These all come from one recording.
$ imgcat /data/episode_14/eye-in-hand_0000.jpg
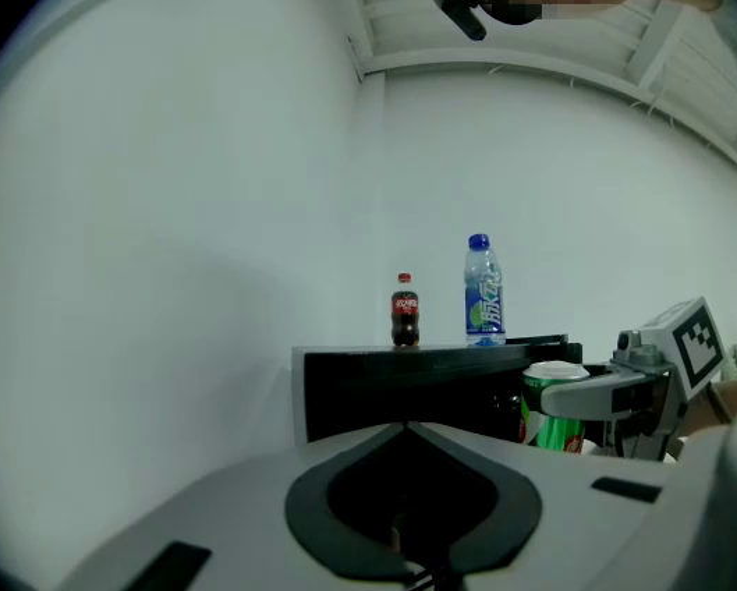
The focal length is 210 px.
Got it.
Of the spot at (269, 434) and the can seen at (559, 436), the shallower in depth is the can seen at (559, 436).
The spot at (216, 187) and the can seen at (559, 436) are 59.5 centimeters apart.
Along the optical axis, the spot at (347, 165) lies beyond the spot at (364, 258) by 12.2 centimeters.
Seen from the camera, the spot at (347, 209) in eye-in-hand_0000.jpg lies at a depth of 85.2 centimeters.
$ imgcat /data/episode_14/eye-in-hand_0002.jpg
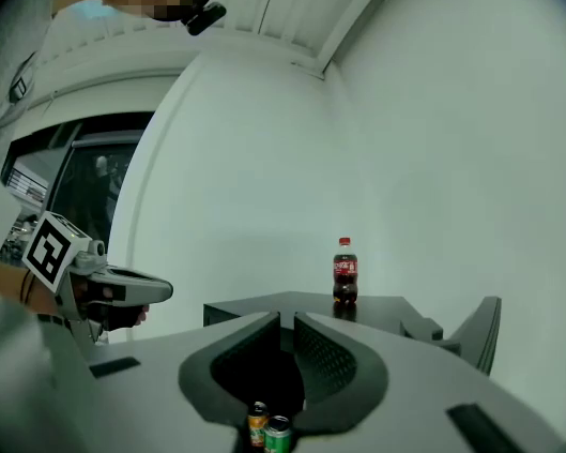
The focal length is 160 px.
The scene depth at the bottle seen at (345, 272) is 35.2 centimeters.
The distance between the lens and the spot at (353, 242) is 70.1 centimeters.
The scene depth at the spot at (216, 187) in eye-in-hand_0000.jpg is 34.2 centimeters.
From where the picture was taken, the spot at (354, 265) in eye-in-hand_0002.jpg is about 35.7 centimeters away.
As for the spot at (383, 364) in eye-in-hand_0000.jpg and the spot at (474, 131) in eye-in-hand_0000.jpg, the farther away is the spot at (474, 131) in eye-in-hand_0000.jpg.
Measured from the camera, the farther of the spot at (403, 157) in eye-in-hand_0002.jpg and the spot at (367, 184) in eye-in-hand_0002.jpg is the spot at (367, 184) in eye-in-hand_0002.jpg.
